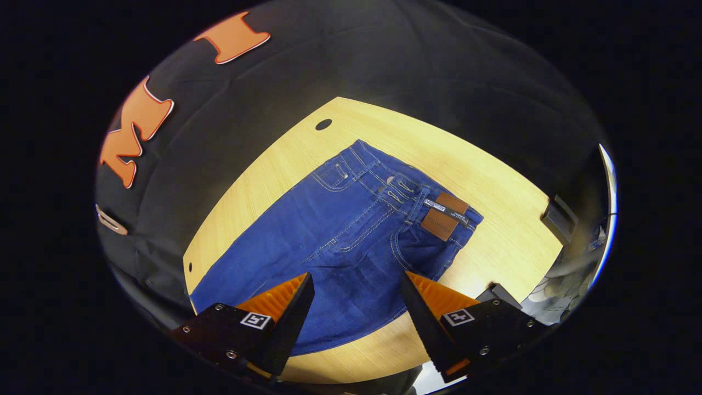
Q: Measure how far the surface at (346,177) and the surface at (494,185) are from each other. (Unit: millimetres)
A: 251
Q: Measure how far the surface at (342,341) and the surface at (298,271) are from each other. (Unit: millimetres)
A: 142
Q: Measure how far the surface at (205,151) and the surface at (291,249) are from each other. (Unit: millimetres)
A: 481
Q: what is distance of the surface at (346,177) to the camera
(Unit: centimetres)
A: 32.1
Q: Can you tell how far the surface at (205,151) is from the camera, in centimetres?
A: 41.2
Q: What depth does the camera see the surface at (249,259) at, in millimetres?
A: 359
